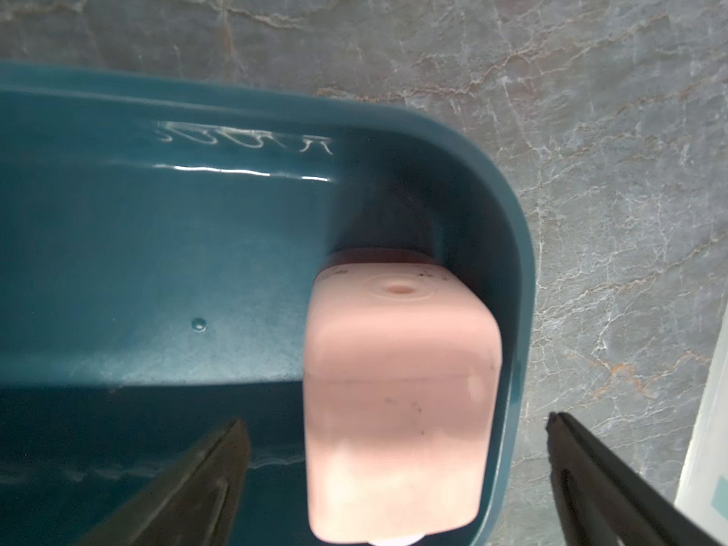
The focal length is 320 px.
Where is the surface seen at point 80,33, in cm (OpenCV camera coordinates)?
(-10.5, -8.4, 12.7)

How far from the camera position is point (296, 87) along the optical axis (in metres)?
0.134

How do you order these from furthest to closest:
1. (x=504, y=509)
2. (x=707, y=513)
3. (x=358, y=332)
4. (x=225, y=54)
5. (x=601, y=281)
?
(x=707, y=513)
(x=504, y=509)
(x=601, y=281)
(x=225, y=54)
(x=358, y=332)

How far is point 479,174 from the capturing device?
84 mm

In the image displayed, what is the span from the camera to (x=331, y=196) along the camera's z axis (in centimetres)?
14.5

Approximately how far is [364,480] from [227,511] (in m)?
0.039

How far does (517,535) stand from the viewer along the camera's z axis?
0.694ft

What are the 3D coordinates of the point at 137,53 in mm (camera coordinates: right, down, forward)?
(-87, -79, 129)

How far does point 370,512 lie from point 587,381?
166mm

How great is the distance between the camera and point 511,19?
13.3 cm

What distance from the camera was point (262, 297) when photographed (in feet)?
0.511

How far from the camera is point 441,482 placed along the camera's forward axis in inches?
3.50

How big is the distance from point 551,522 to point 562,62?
264 mm

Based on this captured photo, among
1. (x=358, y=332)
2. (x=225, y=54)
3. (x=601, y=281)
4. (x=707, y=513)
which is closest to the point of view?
(x=358, y=332)

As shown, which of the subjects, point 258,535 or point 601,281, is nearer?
point 258,535

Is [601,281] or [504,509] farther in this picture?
[504,509]

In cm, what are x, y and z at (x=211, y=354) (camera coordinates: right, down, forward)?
(-7.2, 3.6, 16.1)

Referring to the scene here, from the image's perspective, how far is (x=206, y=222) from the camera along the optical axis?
14.5 centimetres

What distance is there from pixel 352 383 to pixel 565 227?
0.144m

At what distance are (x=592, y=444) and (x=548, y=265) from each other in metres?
0.105

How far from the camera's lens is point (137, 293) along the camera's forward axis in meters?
0.152

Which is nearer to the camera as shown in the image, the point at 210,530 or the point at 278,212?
the point at 210,530

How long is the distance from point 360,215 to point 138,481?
0.159m
